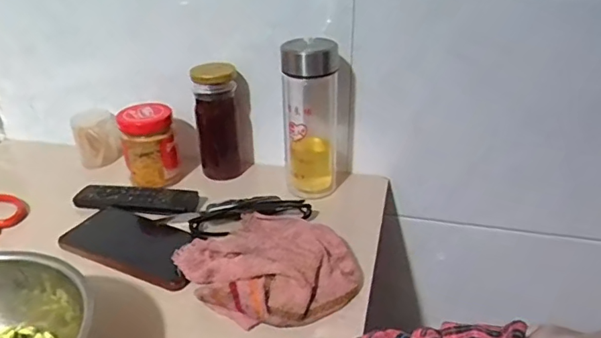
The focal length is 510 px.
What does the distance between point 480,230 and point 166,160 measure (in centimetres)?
43.8

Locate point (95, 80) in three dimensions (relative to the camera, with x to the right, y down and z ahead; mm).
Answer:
(-299, -130, 738)

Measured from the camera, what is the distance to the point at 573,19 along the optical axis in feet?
1.971

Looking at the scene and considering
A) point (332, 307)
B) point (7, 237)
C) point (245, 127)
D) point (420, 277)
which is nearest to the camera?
point (332, 307)

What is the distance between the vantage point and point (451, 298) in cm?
79.5

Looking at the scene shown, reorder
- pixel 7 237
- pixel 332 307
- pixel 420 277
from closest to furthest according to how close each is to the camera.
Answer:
pixel 332 307, pixel 7 237, pixel 420 277

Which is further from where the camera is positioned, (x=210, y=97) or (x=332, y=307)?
(x=210, y=97)

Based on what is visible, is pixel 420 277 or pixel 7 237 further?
pixel 420 277

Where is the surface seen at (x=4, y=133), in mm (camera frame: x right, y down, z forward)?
(-467, -56, 797)

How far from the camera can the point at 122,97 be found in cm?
74.6

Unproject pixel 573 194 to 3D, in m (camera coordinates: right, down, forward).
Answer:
(0.366, 0.034, 0.679)

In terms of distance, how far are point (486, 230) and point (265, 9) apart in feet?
1.380

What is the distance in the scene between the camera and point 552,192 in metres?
0.689

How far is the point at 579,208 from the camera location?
2.218 ft

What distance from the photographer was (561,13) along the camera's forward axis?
0.599 m

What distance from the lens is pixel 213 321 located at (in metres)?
0.458

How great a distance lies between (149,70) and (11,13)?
0.204 m

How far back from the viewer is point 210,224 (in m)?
0.580

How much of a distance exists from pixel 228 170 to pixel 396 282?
31.6cm

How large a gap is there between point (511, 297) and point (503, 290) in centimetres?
1.8

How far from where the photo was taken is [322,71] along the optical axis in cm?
57.2

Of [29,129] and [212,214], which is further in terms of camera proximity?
[29,129]

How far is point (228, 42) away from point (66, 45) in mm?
246
